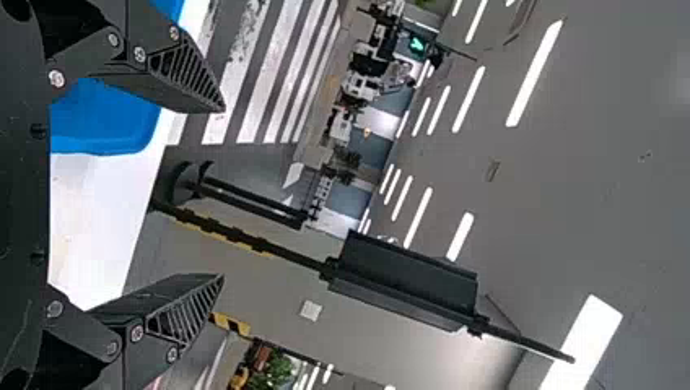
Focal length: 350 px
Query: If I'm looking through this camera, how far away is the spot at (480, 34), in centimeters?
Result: 696.1 cm
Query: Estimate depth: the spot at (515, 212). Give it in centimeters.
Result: 333.5 cm
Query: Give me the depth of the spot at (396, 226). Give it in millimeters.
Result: 8084 mm
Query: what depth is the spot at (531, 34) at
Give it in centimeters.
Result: 451.4 cm
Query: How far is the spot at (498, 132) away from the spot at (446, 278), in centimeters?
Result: 321.0 cm
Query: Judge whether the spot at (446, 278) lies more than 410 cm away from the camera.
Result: No
